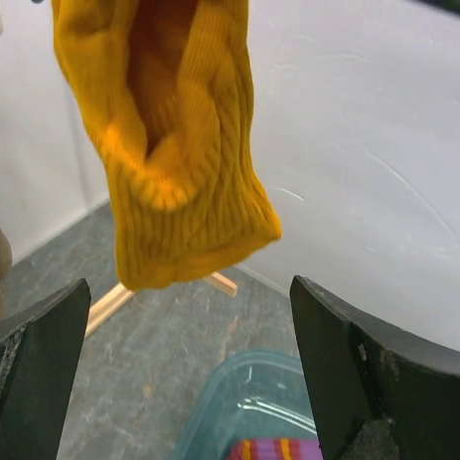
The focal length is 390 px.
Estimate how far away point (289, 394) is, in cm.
52.0
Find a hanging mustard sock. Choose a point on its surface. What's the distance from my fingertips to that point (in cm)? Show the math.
Where the fingertips would meet: pixel (189, 288), depth ≈ 14.9 cm
Hanging mustard sock: pixel (169, 149), depth ≈ 11.3 cm
Forward = object depth − fingertip depth = 11.3 − 14.9 = -3.6 cm
Right of the fingertips ≈ -0.6 cm
Down from the fingertips ≈ -4.5 cm
Distance = √(forward² + right² + down²) = √((-3.6)² + (-0.6)² + (-4.5)²) = 5.8 cm
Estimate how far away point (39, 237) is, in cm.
72.0
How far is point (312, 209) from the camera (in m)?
0.59
